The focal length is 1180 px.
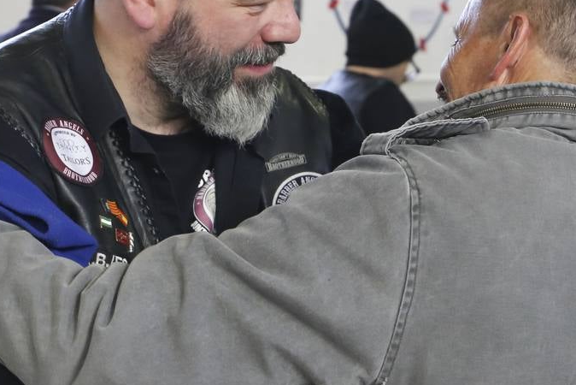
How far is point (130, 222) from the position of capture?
1.54 m

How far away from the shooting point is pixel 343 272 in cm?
116

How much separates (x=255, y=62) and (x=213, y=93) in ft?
0.24

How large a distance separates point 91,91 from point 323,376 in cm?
60

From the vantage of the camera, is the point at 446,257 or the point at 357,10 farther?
the point at 357,10

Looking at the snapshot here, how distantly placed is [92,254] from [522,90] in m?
0.53

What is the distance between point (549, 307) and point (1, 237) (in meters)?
0.56

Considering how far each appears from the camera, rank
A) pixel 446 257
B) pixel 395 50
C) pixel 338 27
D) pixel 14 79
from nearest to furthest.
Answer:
pixel 446 257 < pixel 14 79 < pixel 395 50 < pixel 338 27

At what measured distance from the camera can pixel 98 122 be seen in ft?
5.16

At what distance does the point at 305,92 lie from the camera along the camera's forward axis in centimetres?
194

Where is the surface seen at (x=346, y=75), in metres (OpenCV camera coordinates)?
(0.21, -0.43, 4.34)

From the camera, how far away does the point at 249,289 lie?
3.83 feet

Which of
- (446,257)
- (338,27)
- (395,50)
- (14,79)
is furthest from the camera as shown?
(338,27)

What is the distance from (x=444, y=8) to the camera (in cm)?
752

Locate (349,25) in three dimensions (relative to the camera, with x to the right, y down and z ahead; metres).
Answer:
(0.23, -0.62, 4.37)

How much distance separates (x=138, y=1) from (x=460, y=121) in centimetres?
57

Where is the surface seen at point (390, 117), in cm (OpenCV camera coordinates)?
(36, -26, 413)

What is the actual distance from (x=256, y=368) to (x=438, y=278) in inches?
7.9

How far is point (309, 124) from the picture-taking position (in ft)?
6.23

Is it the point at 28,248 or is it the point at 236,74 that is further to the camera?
the point at 236,74

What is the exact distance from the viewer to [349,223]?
1.17 m

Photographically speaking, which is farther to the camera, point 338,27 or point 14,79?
point 338,27

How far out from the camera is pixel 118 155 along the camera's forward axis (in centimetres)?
158
